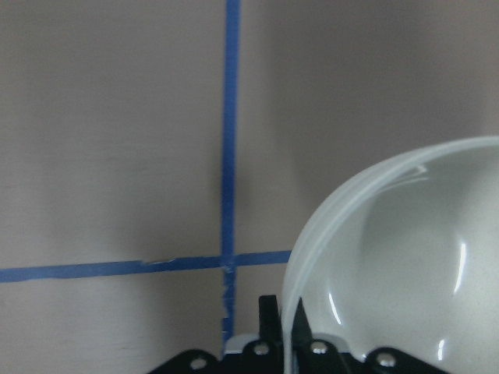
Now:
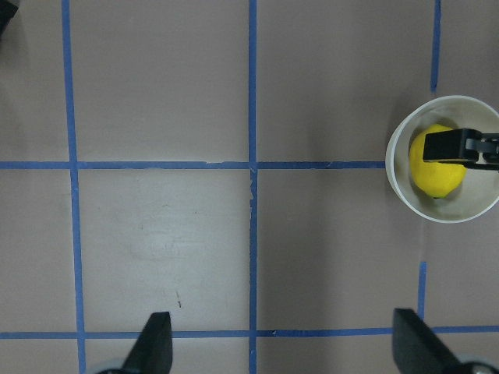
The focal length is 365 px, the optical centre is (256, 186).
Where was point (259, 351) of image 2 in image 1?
out of view
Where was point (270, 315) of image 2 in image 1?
out of view
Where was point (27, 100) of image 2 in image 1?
out of view
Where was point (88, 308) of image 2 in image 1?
out of view
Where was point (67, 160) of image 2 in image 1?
out of view
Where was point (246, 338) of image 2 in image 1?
out of view
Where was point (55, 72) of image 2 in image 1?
out of view
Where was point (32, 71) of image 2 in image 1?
out of view
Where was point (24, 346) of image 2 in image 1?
out of view
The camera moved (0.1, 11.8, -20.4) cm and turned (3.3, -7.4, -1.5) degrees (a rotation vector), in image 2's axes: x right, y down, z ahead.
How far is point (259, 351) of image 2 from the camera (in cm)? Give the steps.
In image 1: out of view, so can't triangulate
Depth by eye ≈ 53.8 cm
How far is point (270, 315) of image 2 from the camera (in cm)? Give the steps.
In image 1: out of view, so can't triangulate
Depth by eye ≈ 53.0 cm
